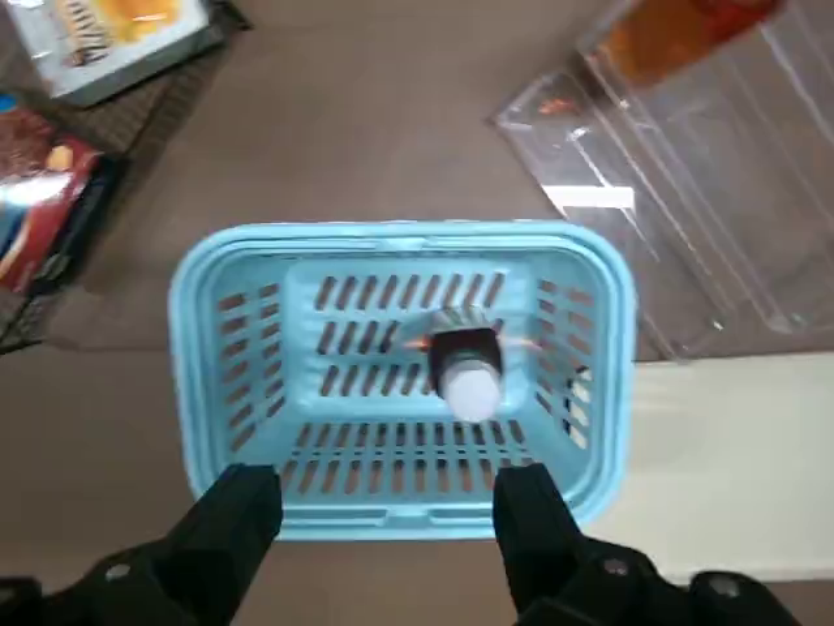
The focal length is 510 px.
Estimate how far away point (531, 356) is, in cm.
52.4
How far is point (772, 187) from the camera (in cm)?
50.2
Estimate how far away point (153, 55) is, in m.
0.441
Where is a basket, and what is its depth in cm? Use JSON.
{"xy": [215, 391], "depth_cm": 37.8}
